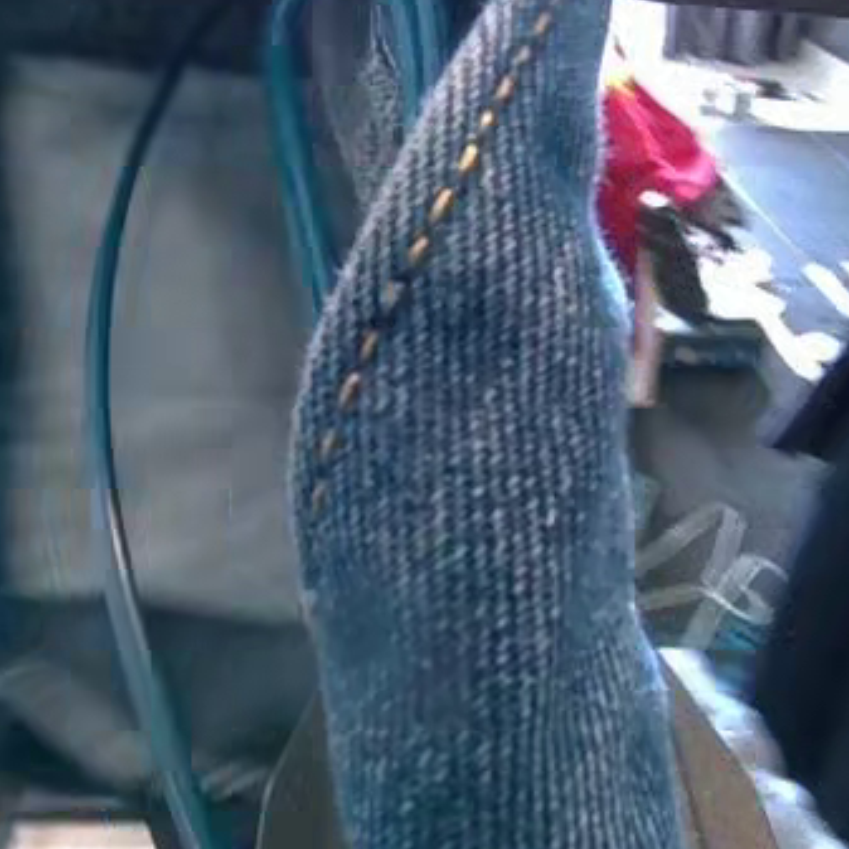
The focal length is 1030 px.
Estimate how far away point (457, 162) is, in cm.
6.5
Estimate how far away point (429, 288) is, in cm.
6.4
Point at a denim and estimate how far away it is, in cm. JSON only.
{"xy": [497, 701], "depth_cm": 6.0}
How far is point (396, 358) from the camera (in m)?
0.063
